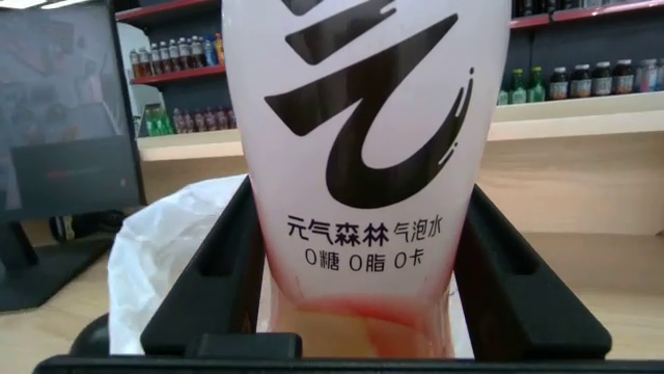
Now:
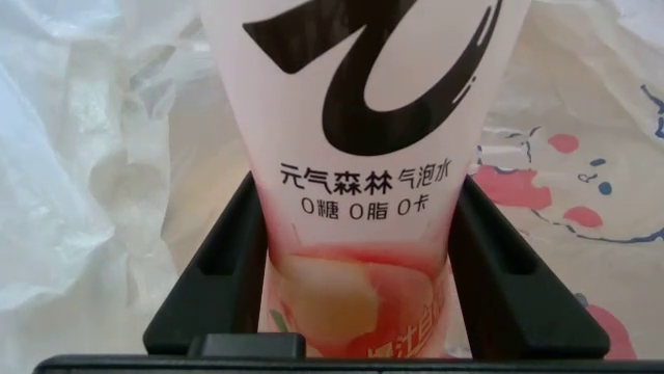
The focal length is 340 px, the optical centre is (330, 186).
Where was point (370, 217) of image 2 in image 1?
moved
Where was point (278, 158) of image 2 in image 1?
moved
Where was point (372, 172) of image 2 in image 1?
moved
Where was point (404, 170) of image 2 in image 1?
moved
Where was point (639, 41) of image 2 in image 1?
hidden
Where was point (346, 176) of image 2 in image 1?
moved
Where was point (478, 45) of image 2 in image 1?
on the gripper
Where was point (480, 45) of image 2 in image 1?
on the gripper
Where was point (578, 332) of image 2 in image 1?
on the gripper
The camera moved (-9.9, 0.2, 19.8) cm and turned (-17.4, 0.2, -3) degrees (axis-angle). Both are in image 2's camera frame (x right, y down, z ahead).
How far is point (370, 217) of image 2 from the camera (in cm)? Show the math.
Same point in image 1: it moved, so can't triangulate
Depth by eye: about 7.6 cm
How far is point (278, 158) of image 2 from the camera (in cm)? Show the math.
Same point in image 1: it moved, so can't triangulate
Depth by eye: about 7.3 cm
